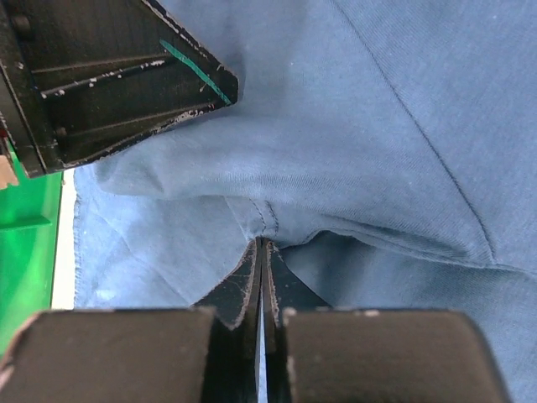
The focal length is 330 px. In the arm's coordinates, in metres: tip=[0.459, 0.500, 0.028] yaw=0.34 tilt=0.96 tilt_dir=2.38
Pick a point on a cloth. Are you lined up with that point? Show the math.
Cloth: pixel (375, 147)
Where the gripper would land if lowered vertically: (267, 246)
Offset right in the image ~ 0.054 m
Offset up in the image ~ 0.040 m
Image right, in the arm's axes = (cos(yaw), sin(yaw)) = (cos(0.34), sin(0.34)) = (0.943, 0.333)
Image up, in the arm's axes = (-sin(yaw), cos(yaw)) = (-0.333, 0.943)
Move = offset right * image right + offset up * image up = 0.054 * (0.943, 0.333) + 0.040 * (-0.333, 0.943) = (0.038, 0.056) m
Target = tip + move = (0.459, 0.500) + (0.038, 0.056) = (0.497, 0.556) m
Distance to move = sqrt(0.038**2 + 0.056**2) = 0.068 m
Lined up (within 0.02 m)? 0.068 >= 0.02, so no
